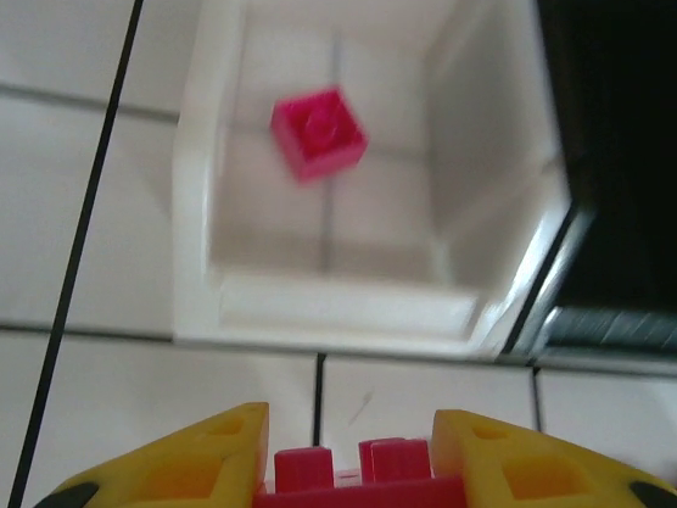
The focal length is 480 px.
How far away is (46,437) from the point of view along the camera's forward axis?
16.6 centimetres

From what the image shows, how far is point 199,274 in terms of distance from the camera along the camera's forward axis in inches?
5.86

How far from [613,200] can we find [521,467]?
236mm

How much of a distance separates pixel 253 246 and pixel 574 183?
12.5cm

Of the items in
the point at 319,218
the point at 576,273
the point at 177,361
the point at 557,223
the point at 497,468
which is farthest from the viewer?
the point at 576,273

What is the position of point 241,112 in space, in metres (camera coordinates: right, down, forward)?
(-0.045, -0.066, 0.226)

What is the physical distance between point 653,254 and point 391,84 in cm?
16.4

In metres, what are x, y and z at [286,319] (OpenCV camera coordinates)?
(-0.017, 0.022, 0.164)

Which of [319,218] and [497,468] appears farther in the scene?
[319,218]

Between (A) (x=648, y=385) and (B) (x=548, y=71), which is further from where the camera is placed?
(A) (x=648, y=385)

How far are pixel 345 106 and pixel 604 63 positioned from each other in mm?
160

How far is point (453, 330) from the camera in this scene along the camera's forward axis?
176 mm

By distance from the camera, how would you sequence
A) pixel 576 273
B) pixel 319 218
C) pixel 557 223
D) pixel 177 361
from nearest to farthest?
pixel 557 223 → pixel 177 361 → pixel 319 218 → pixel 576 273

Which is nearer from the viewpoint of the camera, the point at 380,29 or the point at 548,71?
the point at 548,71

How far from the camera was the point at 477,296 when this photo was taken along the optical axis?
0.17 m

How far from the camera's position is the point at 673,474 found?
0.22m

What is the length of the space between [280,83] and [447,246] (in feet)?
0.37

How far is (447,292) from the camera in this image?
17.0 cm

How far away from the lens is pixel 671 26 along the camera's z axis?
0.24 metres

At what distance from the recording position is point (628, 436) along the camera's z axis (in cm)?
21.8

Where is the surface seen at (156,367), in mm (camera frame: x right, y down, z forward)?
(-69, 43, 182)

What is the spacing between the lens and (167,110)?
220 mm

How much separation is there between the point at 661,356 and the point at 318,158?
0.17 metres
